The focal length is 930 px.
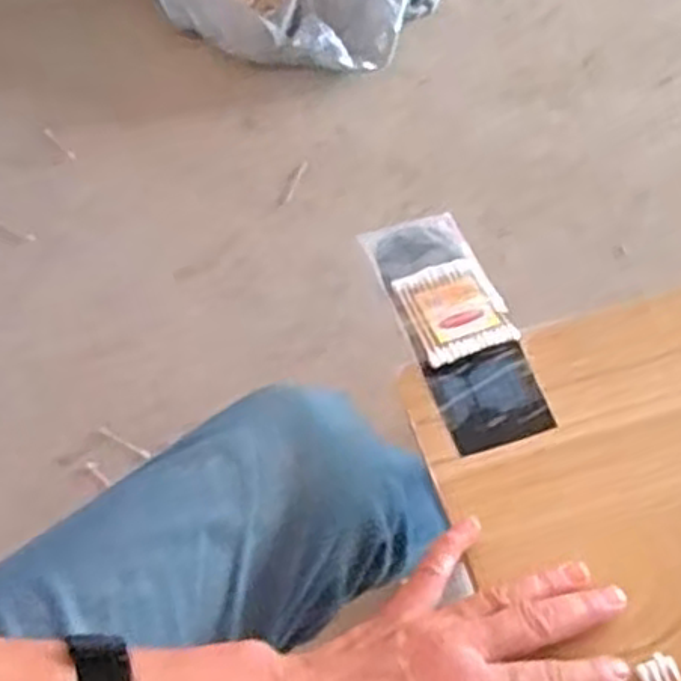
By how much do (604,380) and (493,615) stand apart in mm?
170

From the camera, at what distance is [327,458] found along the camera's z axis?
0.56m

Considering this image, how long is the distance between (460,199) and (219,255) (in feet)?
1.11

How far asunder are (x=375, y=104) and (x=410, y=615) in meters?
1.06

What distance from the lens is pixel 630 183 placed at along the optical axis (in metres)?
1.29

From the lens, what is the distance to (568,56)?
56.67 inches

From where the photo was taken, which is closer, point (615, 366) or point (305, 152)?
point (615, 366)

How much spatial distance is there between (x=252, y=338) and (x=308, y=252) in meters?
0.14

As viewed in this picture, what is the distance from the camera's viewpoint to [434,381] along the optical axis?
543 mm

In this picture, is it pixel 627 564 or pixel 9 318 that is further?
pixel 9 318

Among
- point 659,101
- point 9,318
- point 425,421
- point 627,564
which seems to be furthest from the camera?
point 659,101

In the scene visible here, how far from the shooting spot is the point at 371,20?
4.692 feet

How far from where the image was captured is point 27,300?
1240mm

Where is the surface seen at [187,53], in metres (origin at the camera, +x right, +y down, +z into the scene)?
(-0.235, -0.444, 1.452)

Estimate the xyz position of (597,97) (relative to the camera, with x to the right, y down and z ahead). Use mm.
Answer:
(390, -369, 1388)

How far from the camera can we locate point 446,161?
131.3 cm

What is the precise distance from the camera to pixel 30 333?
1224 mm

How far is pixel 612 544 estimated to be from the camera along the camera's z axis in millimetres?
490

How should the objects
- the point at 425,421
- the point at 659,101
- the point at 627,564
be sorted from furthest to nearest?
the point at 659,101 → the point at 425,421 → the point at 627,564

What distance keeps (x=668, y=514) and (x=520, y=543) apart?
0.08 meters

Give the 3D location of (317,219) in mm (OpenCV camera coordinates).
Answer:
(-30, -163, 1256)
